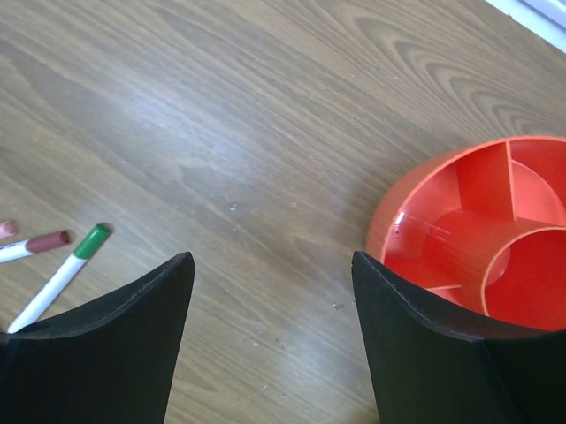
Is point column 114, row 76 farther from the camera than point column 95, row 321? True or false?
Answer:
True
When you look at this photo, can you tell me which of the two, point column 409, row 351 or point column 181, row 397, is positioned farther away from the camera that took it?
Answer:
Point column 181, row 397
Let me know the depth of point column 198, row 67. Report lengths in inches.
Answer:
10.8 inches
